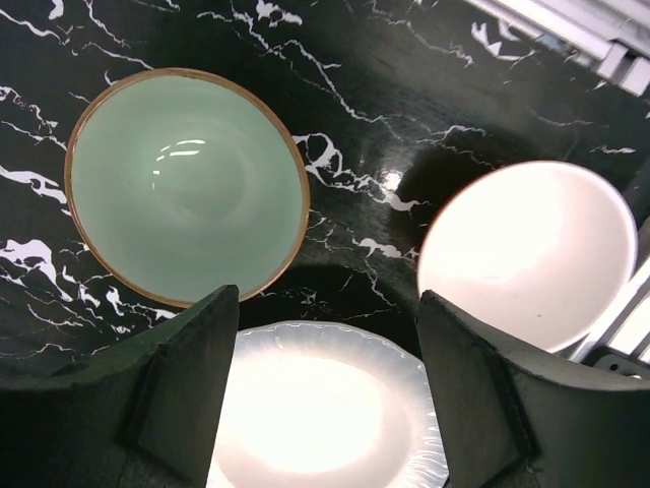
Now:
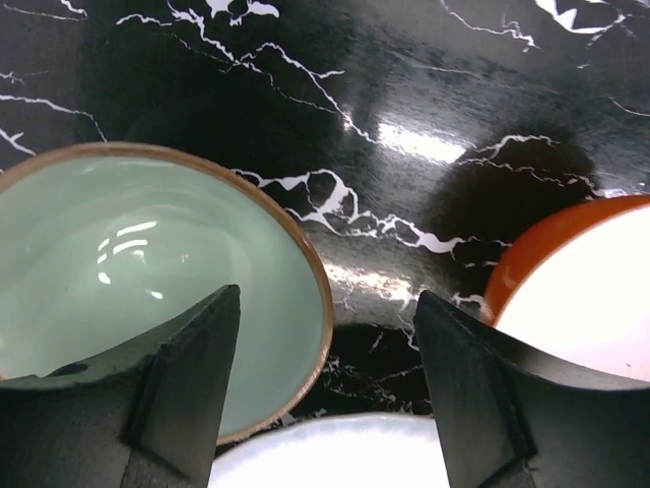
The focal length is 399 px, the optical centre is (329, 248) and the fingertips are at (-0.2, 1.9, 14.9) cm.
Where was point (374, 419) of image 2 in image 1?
[333, 328]
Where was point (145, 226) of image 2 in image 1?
[191, 148]
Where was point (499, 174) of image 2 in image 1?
[446, 153]
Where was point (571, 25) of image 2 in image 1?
[498, 53]
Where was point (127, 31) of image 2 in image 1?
[202, 21]
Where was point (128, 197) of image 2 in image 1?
[186, 120]
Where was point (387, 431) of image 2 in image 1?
[344, 343]
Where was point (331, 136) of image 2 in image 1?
[328, 110]
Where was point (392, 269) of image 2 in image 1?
[363, 219]
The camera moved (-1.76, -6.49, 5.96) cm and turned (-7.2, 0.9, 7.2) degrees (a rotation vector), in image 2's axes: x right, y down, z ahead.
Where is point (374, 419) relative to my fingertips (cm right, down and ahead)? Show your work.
Match in image 1: (333, 328)
Lens distortion: small
Without the rotation = (333, 328) rotated by (7.2, -0.9, -7.2) degrees = (333, 276)
Disparity in y = 276 - 419 = -143 px
Pixels from centre = 276 - 248 = 28 px
Depth = (focal length * move down - pixels from centre * move ahead) / disparity = (399 * (-6.49) - 28 * 5.96) / (-143) = (-2589.51 - 166.88) / (-143) = -2756.39 / (-143) = 19.3 cm
Right of the camera = (x - centre x) * depth / focal length = (374 - 329) * 19.3 / 399 = 2.2 cm
Down from the camera = (y - centre y) * depth / focal length = (419 - 248) * 19.3 / 399 = 8.3 cm
From the fingertips = (right, down, depth) - fingertips = (2.2, 8.3, 19.3) - (-0.2, 1.9, 14.9) = (2.4, 6.4, 4.4) cm
Between the fingers? no
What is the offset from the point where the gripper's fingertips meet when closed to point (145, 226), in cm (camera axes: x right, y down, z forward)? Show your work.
Match in image 1: (191, 148)
Lens distortion: small
Without the rotation = (191, 148) rotated by (7.2, -0.9, -7.2) degrees = (163, 112)
Disparity in y = 112 - 226 = -114 px
Pixels from centre = 112 - 248 = -136 px
Depth = (focal length * move down - pixels from centre * move ahead) / disparity = (399 * (-6.49) - (-136) * 5.96) / (-114) = (-2589.51 - (-810.56)) / (-114) = -1778.95 / (-114) = 15.6 cm
Right of the camera = (x - centre x) * depth / focal length = (145 - 329) * 15.6 / 399 = -7.2 cm
Down from the camera = (y - centre y) * depth / focal length = (226 - 248) * 15.6 / 399 = -0.9 cm
From the fingertips = (right, down, depth) - fingertips = (-7.2, -0.9, 15.6) - (-0.2, 1.9, 14.9) = (-7.0, -2.8, 0.7) cm
Between the fingers? no
